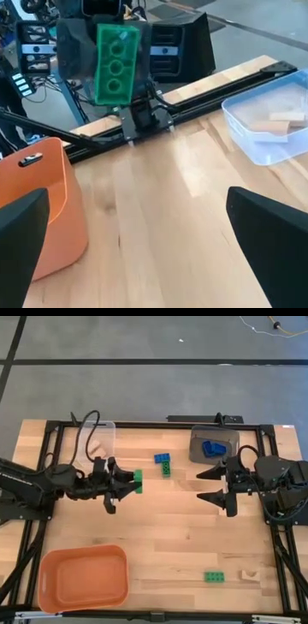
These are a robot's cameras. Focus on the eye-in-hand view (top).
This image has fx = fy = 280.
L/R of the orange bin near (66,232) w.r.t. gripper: left
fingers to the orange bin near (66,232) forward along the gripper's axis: 0.259 m
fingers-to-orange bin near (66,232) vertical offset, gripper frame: down 0.210 m
